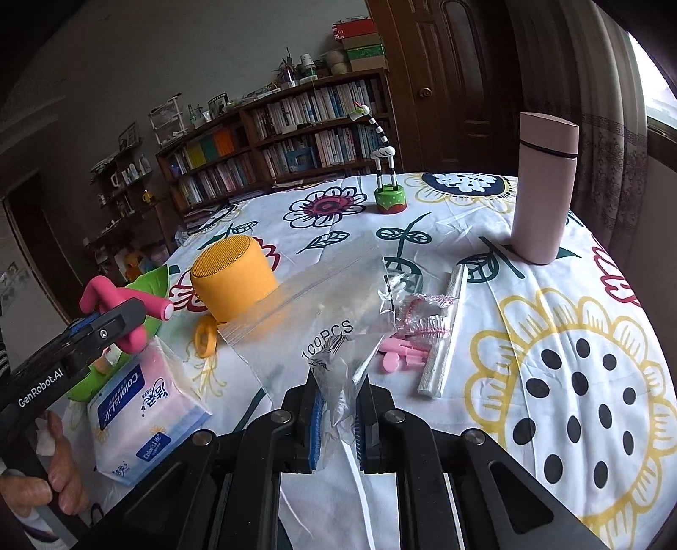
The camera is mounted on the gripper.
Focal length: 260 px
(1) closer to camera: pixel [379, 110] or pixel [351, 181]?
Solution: pixel [351, 181]
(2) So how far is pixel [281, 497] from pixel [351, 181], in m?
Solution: 0.505 m
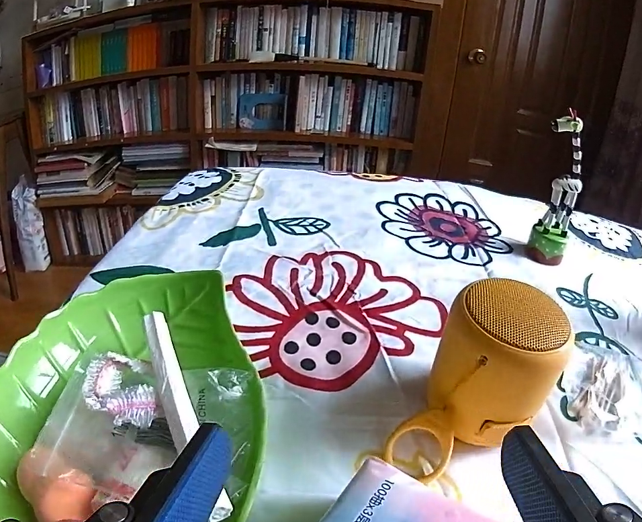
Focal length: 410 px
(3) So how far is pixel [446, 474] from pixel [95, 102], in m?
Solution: 1.744 m
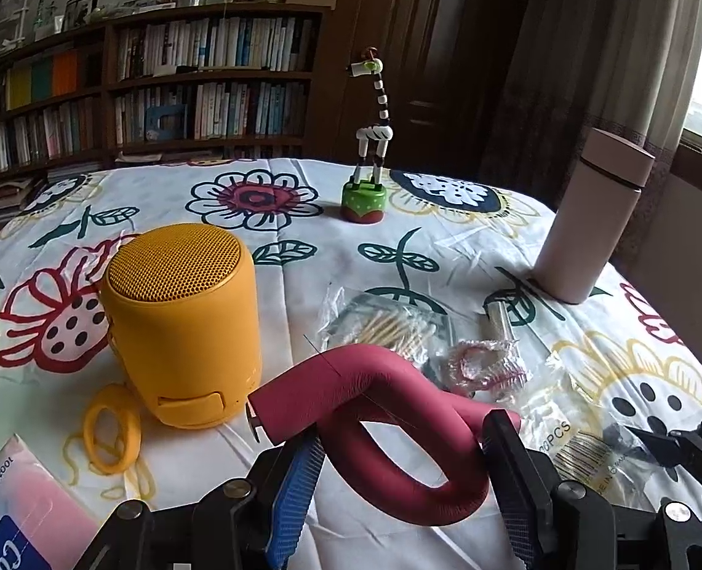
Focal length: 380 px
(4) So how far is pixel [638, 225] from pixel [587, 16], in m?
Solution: 0.815 m
